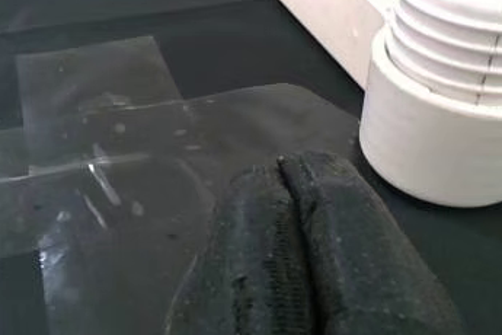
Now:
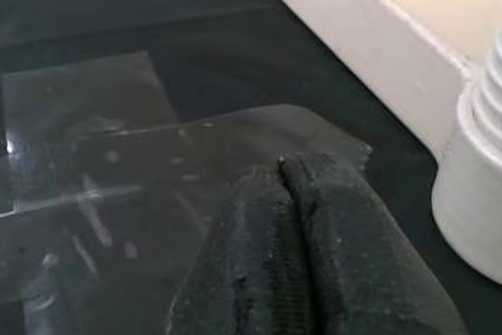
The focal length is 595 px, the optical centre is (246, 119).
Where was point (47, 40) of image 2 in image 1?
[58, 25]
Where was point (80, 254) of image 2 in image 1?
[91, 212]
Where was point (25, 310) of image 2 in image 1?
[41, 258]
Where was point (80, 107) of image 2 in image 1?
[90, 84]
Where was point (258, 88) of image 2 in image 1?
[256, 68]
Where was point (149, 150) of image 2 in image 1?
[154, 123]
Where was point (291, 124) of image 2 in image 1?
[287, 100]
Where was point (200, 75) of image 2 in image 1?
[202, 56]
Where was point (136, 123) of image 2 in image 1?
[142, 99]
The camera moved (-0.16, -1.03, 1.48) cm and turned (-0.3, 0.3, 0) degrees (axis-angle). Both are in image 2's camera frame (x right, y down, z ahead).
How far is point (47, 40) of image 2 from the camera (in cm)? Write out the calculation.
Same point in image 1: (58, 25)
Lens distortion: small
Corrected for the turn = (58, 25) rotated by (0.3, -0.3, 0) degrees = (54, 22)
Disparity in y = 22 - 40 = -18 px
Pixels from centre = 22 - 119 = -97 px
Depth = (focal length * move down - pixels from centre * move ahead) / disparity = (595 * (-1.03) - (-97) * 1.48) / (-18) = (-612.85 - (-143.56)) / (-18) = -469.29 / (-18) = 26.1 cm
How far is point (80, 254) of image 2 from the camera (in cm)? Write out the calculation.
Same point in image 1: (91, 212)
Lens distortion: small
Corrected for the turn = (91, 212) rotated by (0.3, -0.3, 0) degrees = (88, 209)
Disparity in y = 209 - 254 = -45 px
Pixels from centre = 209 - 119 = 90 px
Depth = (focal length * move down - pixels from centre * move ahead) / disparity = (595 * (-1.03) - 90 * 1.48) / (-45) = (-612.85 - 133.2) / (-45) = -746.05 / (-45) = 16.6 cm
